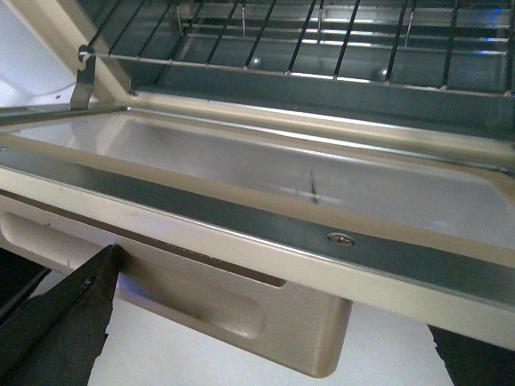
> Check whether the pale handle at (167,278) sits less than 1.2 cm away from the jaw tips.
no
